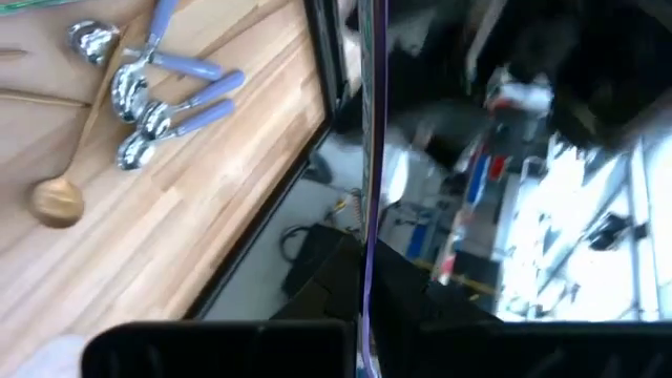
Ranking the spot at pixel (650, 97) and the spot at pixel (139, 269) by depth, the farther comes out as the spot at pixel (139, 269).
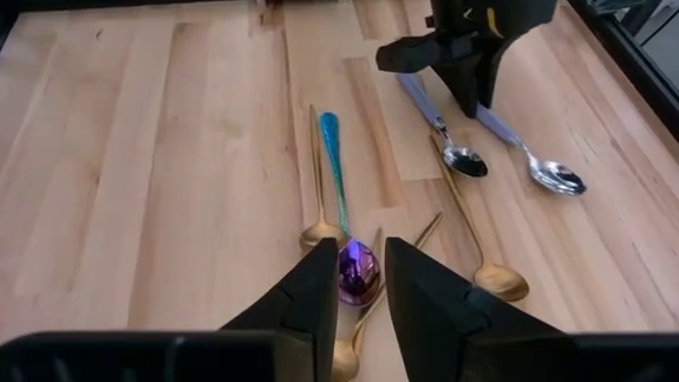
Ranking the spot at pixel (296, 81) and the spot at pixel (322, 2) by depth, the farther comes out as the spot at pixel (322, 2).
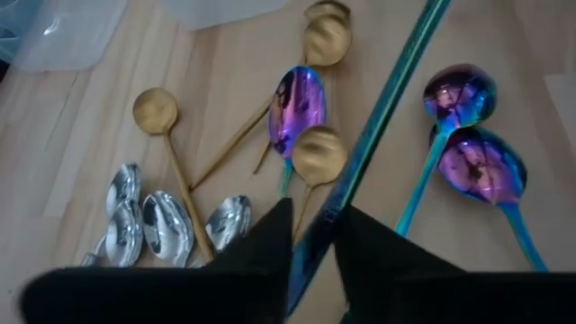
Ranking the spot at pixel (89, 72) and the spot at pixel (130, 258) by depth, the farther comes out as the spot at pixel (89, 72).
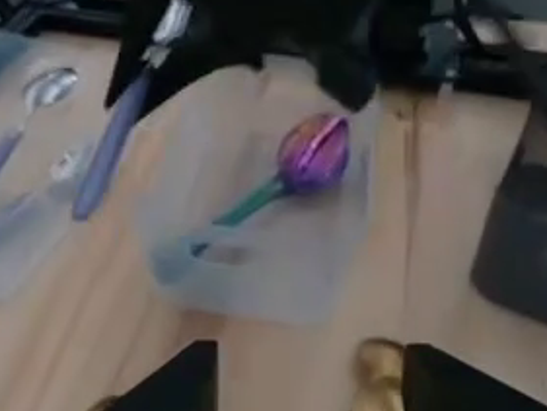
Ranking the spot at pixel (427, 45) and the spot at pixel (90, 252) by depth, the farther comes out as the spot at pixel (427, 45).
